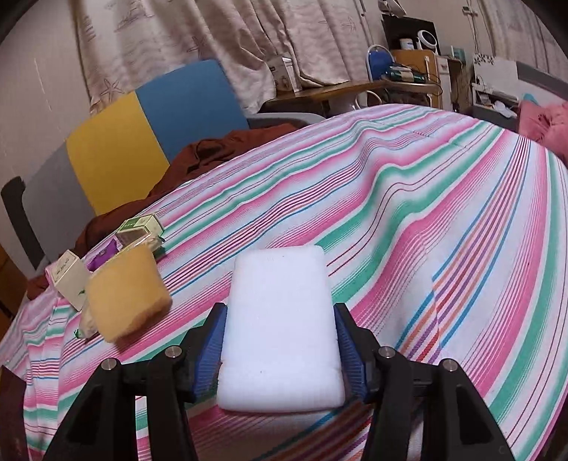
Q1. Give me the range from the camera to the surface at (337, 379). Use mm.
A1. roughly 83 mm

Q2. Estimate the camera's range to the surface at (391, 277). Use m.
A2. roughly 0.123 m

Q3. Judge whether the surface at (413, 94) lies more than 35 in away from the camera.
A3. yes

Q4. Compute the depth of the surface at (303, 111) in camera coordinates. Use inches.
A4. roughly 34.9 in

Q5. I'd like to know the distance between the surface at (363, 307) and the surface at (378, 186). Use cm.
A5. roughly 11.9 cm

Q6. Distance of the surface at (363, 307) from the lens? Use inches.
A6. roughly 4.9 in

